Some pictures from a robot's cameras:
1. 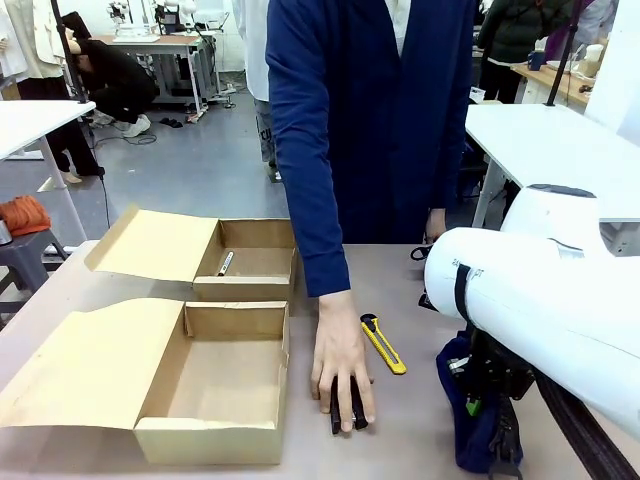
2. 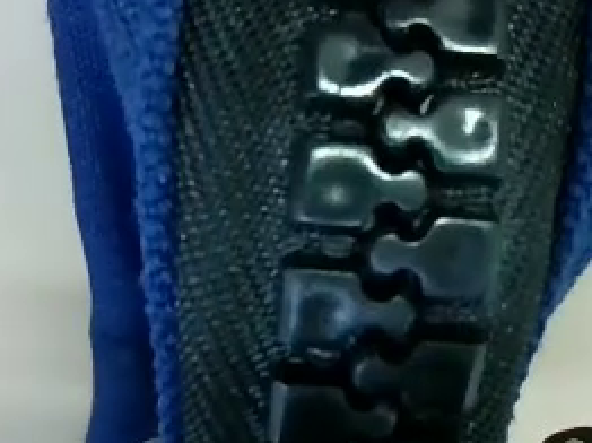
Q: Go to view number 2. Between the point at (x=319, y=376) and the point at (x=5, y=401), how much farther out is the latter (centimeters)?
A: 11.1 cm farther.
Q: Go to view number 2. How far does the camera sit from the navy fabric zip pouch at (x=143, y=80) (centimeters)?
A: It's about 6.2 cm away.
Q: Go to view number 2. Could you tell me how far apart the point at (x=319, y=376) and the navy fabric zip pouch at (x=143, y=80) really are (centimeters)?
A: ~2.7 cm
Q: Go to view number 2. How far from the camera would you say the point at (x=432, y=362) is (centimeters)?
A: It's roughly 6.6 cm from the lens.
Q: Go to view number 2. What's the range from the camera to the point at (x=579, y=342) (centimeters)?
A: About 16.4 cm from the camera.
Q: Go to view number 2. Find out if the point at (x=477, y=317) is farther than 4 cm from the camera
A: yes
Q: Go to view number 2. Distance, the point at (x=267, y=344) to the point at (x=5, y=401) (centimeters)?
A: About 13.2 cm.
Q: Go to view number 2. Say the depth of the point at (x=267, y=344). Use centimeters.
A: The camera is 6.6 cm from the point at (x=267, y=344).
